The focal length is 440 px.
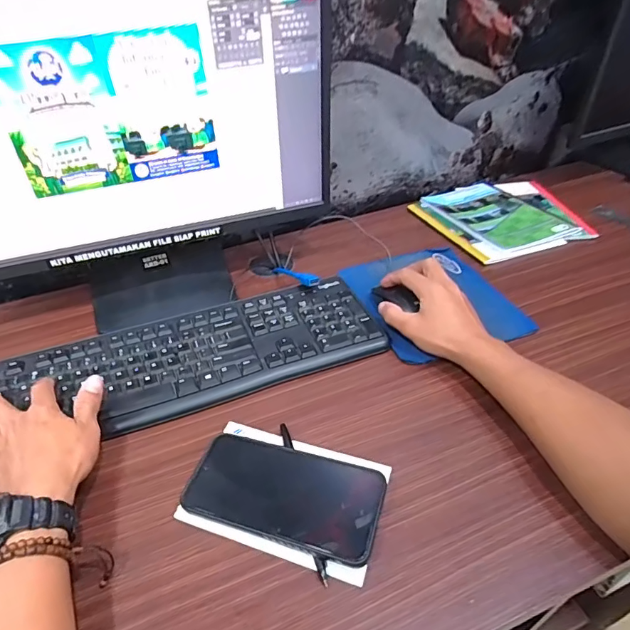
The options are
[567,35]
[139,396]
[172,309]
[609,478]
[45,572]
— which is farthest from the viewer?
[567,35]

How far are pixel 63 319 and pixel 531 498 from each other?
0.603 metres

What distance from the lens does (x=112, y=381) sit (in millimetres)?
450

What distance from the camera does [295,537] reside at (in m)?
0.326

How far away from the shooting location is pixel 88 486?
37.2 centimetres

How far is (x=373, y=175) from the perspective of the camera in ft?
2.643

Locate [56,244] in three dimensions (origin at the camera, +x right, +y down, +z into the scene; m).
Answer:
(-0.317, -0.083, 0.524)

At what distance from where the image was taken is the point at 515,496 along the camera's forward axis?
14.53 inches

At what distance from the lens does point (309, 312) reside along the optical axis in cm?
53.9

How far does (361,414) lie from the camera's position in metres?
0.434

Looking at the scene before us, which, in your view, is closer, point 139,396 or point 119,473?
point 119,473

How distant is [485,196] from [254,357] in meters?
0.544

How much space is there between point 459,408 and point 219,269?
39.3 cm

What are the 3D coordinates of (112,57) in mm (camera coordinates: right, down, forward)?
(-205, -255, 457)

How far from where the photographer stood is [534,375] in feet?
1.322

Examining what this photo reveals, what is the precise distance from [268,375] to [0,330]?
409 mm

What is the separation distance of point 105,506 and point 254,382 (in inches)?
7.26

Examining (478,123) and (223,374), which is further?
(478,123)

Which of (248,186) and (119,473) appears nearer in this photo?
(119,473)

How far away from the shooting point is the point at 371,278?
0.622 metres

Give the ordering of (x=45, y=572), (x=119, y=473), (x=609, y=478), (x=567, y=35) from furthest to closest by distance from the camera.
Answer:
1. (x=567, y=35)
2. (x=119, y=473)
3. (x=609, y=478)
4. (x=45, y=572)

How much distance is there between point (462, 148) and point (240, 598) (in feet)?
2.654

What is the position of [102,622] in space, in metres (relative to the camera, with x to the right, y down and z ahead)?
(-0.154, 0.223, 0.284)
